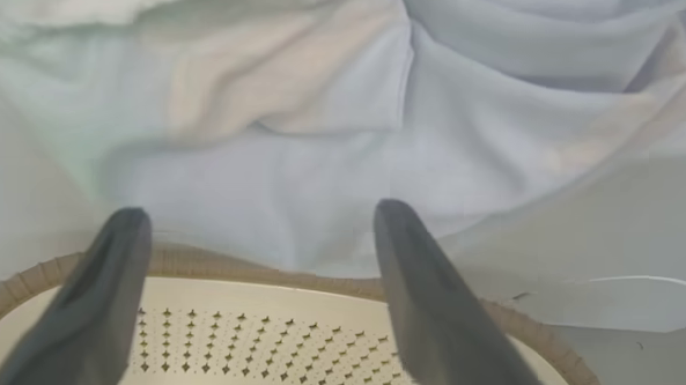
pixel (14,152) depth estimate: 18 cm
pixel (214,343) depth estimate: 31 cm
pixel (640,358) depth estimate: 42 cm
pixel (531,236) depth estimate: 25 cm
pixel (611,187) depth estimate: 21 cm
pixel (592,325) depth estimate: 39 cm
